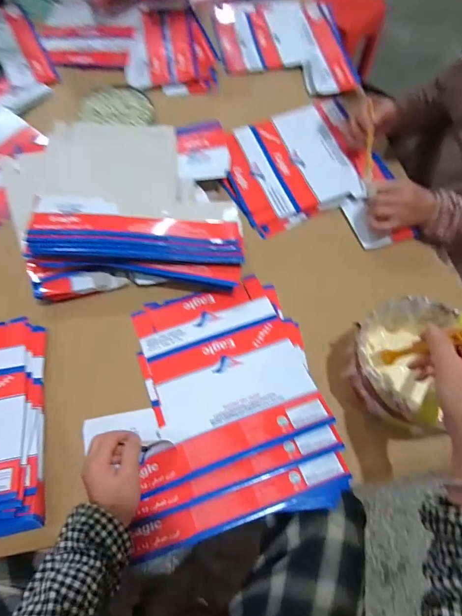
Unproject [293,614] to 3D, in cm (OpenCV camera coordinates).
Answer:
(8.2, 40.5, 41.4)

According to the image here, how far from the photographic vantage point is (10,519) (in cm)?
38.9

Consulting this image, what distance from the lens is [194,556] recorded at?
1021 millimetres

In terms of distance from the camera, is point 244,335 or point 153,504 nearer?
point 153,504

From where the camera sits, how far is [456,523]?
1.041 feet

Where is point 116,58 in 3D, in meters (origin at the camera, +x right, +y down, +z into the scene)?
(-0.279, -0.586, 0.912)

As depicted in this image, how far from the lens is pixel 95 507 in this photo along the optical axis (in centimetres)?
36.2

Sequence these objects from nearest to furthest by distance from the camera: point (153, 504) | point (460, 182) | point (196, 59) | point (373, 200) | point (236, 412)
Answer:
point (153, 504) < point (236, 412) < point (373, 200) < point (460, 182) < point (196, 59)

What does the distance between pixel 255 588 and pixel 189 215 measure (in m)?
0.614

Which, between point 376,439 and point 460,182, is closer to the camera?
point 376,439

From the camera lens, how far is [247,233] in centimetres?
85.2

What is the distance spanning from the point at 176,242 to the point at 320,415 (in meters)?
0.374

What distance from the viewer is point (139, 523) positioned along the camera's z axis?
1.355ft

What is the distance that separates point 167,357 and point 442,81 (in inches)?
32.99

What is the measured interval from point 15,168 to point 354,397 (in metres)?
0.721

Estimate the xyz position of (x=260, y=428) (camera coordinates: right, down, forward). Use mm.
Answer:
(42, 178, 491)

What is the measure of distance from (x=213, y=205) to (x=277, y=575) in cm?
61.4

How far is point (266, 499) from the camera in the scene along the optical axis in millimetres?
446

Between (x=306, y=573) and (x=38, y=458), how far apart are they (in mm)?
402

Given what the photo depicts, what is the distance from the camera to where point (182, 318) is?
60.2 centimetres

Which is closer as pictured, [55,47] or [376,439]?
[376,439]

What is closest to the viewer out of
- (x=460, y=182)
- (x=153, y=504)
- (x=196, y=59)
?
(x=153, y=504)

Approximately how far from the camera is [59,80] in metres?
0.876
